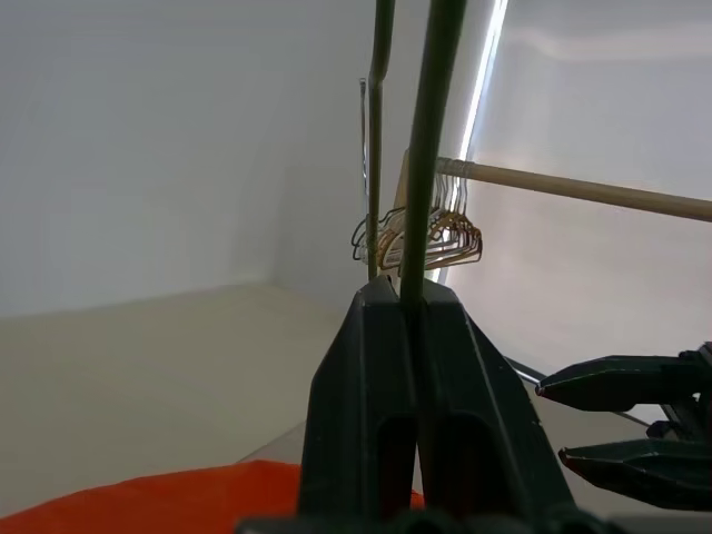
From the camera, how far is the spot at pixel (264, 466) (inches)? 12.6in.
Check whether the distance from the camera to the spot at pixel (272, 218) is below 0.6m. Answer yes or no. No.
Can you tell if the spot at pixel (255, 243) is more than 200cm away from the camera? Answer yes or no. No.
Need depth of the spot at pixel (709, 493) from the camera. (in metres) 0.161m.
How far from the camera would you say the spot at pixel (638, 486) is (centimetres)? 16.7cm.
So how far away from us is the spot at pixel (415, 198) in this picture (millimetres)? 70mm.
